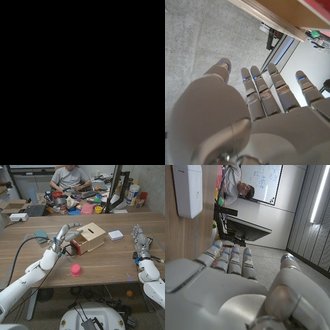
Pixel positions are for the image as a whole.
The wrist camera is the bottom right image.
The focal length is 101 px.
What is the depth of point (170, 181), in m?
0.177
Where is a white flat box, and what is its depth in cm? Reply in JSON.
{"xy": [188, 190], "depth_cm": 19.2}
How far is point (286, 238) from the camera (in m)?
2.477
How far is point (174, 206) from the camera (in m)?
0.198
